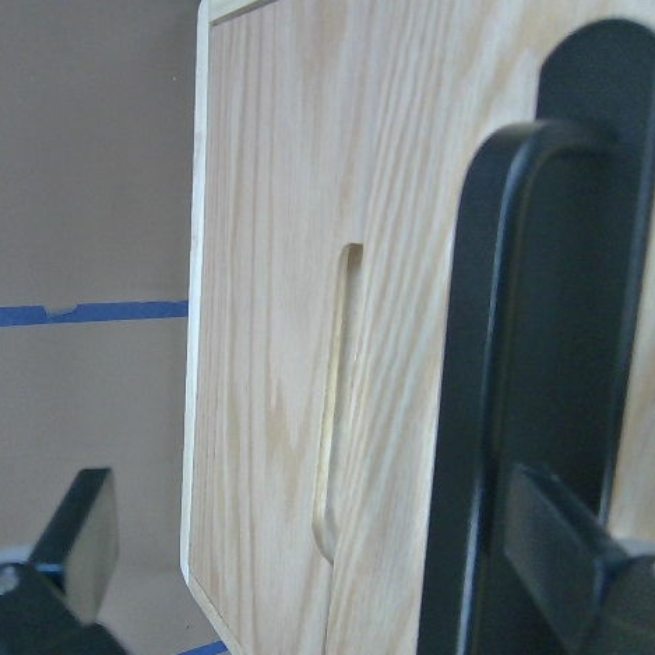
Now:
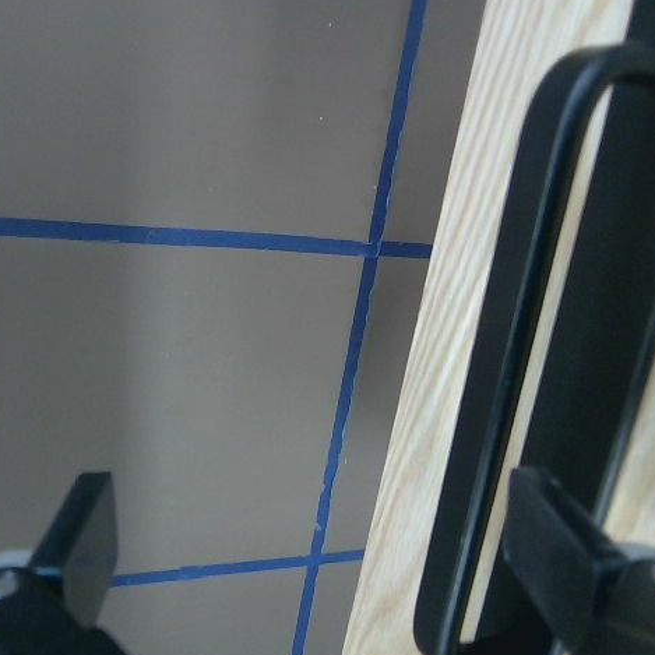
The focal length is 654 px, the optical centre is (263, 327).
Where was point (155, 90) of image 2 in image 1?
out of view
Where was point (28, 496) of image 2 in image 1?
out of view
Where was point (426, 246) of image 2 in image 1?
[11, 310]
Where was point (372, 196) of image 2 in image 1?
out of view
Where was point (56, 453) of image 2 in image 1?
out of view
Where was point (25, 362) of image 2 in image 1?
out of view
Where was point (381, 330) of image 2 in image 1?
out of view
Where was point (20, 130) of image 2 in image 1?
out of view
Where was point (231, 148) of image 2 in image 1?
out of view
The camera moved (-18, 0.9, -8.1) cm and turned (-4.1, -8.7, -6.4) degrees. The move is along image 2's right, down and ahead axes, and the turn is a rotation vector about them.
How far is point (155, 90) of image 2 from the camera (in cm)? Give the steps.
Same point in image 1: out of view, so can't triangulate
Depth ≈ 34.3 cm
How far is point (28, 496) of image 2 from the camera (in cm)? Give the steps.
Same point in image 1: out of view, so can't triangulate
Depth ≈ 40.2 cm
